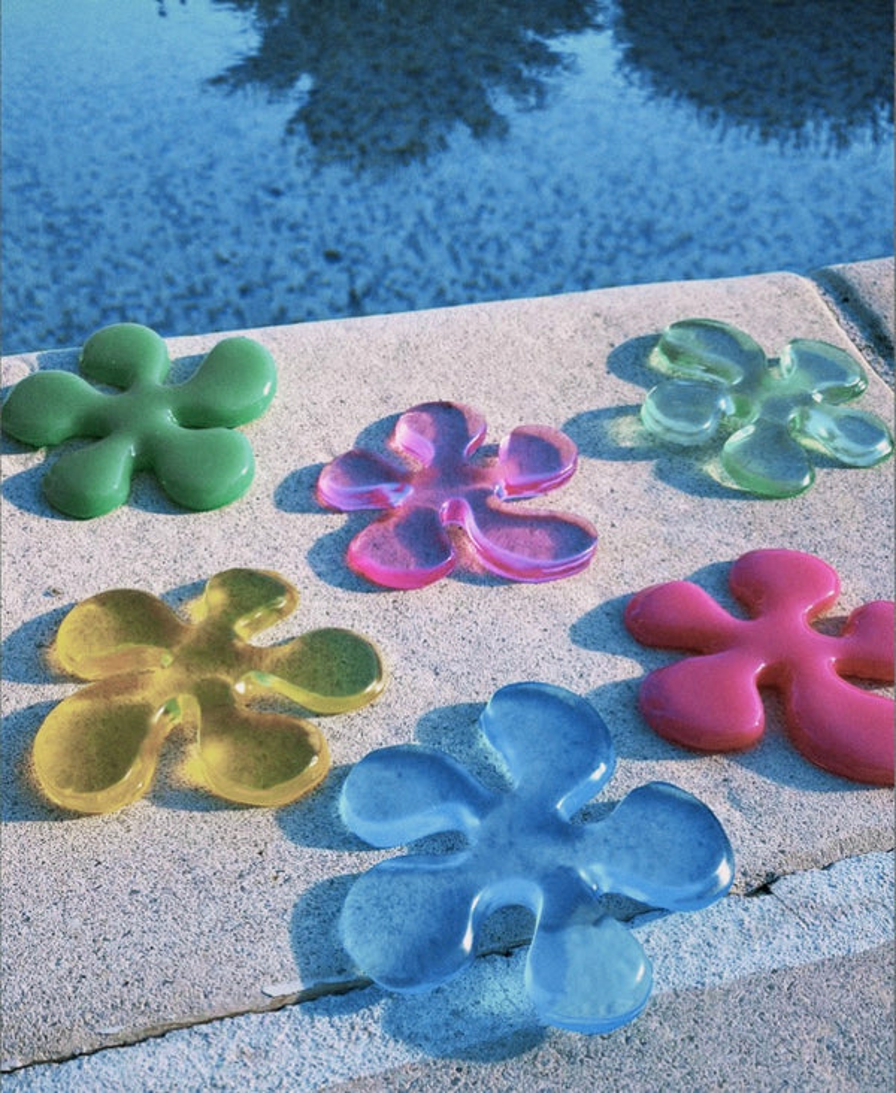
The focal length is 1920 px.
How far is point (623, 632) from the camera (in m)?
0.658
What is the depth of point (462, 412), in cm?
72.9
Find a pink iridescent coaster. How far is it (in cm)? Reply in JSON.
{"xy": [457, 500], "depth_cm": 69.5}
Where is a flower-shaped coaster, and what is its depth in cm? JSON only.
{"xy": [526, 859], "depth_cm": 58.3}
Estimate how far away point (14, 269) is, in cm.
92.6
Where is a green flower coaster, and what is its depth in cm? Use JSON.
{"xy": [760, 405], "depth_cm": 74.5}
